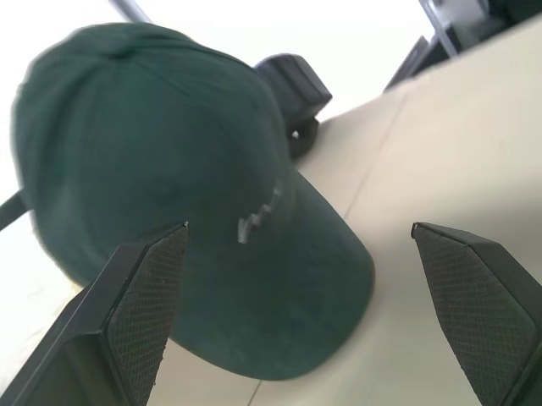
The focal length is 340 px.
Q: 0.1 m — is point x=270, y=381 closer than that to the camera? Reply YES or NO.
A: NO
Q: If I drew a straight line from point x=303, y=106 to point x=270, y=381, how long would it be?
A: about 0.408 m
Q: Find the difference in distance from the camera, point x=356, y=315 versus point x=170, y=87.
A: about 0.093 m
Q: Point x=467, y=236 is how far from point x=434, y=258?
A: about 0.013 m
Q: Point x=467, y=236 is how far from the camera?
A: about 0.082 m
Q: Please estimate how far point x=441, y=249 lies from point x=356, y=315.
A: about 0.183 m
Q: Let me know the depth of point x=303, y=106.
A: about 0.537 m
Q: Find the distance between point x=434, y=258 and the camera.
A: about 0.093 m
